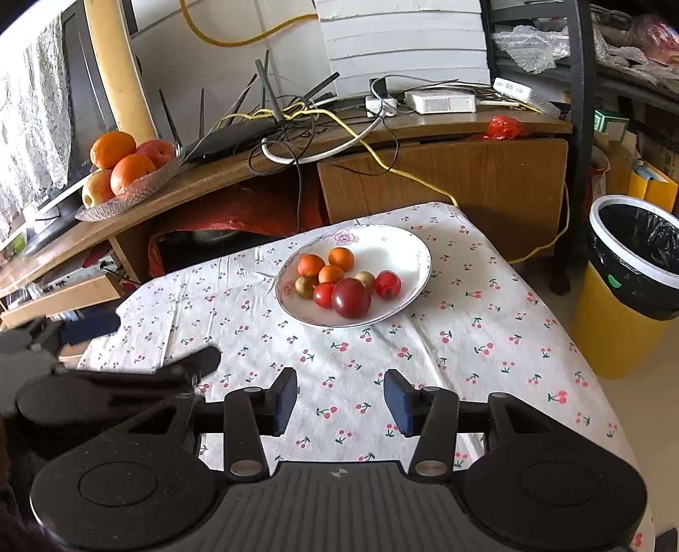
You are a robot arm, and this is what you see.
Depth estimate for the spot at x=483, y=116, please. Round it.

Roughly 17 inches

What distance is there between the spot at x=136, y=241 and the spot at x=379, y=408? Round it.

Roughly 22 inches

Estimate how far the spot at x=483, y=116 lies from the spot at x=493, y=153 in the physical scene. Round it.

Roughly 3 inches

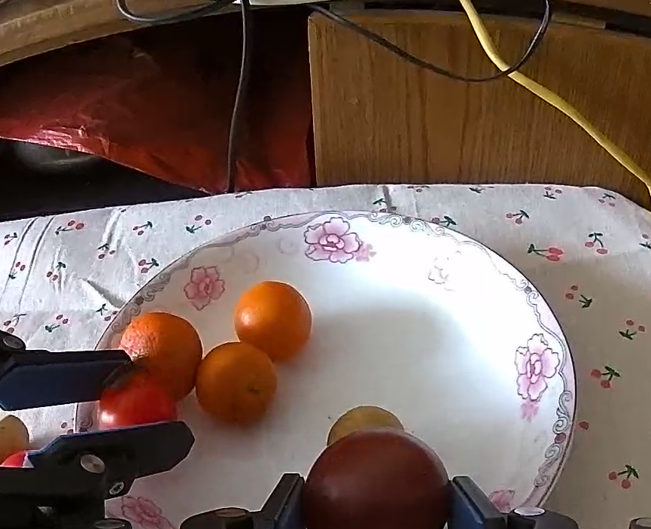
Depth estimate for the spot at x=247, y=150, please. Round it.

Roughly 18 inches

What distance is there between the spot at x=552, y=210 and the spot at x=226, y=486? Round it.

Roughly 9 inches

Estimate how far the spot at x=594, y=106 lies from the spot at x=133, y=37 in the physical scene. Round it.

Roughly 14 inches

